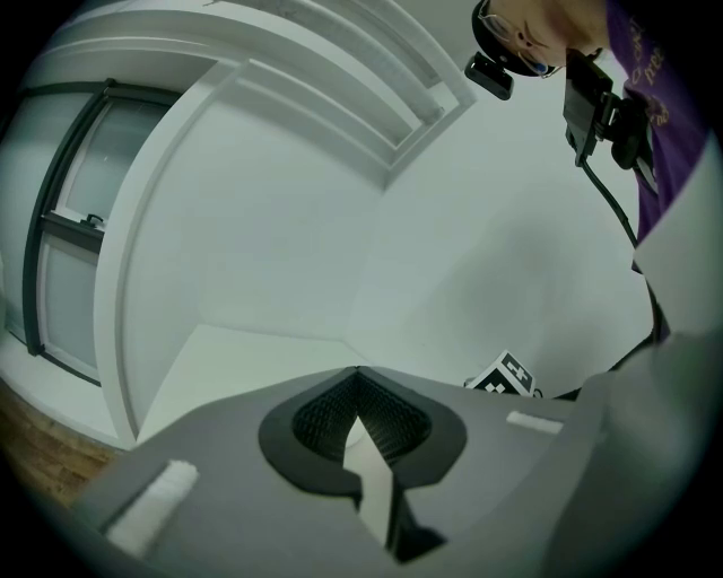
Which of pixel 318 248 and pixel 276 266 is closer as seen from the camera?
pixel 276 266

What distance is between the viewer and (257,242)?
21.61 inches

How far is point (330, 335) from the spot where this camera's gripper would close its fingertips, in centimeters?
69.8

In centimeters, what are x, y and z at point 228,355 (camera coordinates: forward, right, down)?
(36.4, -34.5, 17.9)

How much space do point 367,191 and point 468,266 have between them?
24.48 inches

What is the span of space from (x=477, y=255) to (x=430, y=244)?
0.174m

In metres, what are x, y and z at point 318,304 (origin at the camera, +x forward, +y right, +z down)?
(0.716, -0.183, 0.075)

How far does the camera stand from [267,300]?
1.942 ft

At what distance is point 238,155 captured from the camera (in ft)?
1.486

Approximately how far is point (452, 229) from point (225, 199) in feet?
2.594

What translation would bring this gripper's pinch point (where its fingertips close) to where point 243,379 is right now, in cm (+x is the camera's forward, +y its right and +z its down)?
(19.0, -26.2, 14.9)

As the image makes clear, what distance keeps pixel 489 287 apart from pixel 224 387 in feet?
2.171

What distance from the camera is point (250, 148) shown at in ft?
1.543

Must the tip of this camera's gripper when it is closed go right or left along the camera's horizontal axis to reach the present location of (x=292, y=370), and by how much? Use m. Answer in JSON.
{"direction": "left", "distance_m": 0.192}

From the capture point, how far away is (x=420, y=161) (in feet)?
2.353

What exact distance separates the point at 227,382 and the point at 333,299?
1.744 ft

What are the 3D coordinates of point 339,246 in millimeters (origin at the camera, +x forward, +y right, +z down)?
(750, -95, -181)

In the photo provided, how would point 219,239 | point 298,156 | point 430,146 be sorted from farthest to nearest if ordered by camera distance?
point 430,146, point 298,156, point 219,239

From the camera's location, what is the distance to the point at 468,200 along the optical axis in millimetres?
495

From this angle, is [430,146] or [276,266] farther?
[430,146]

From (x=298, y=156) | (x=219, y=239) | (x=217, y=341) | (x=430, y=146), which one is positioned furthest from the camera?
(x=430, y=146)

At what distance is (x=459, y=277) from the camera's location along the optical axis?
1.550ft

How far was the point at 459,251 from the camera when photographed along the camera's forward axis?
0.490 meters

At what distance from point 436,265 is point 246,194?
0.713m

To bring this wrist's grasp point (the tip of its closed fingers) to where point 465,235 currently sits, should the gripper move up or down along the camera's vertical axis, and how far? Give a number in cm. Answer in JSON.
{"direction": "up", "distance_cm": 21.9}

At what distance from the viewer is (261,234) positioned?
0.554 m
